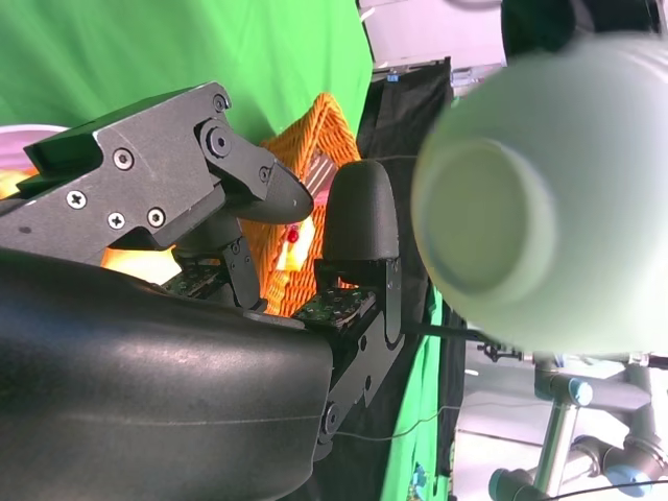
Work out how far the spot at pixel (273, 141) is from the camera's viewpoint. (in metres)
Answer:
About 0.417 m from the camera.
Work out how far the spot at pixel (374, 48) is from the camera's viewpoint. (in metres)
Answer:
About 2.670 m from the camera.
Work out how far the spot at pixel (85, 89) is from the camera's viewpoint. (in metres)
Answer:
About 0.254 m from the camera.
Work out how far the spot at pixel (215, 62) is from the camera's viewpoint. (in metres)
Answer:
About 0.371 m from the camera.
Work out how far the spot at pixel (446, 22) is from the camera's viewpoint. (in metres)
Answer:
About 2.404 m from the camera.
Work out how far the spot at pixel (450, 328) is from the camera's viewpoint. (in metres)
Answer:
About 0.855 m from the camera.
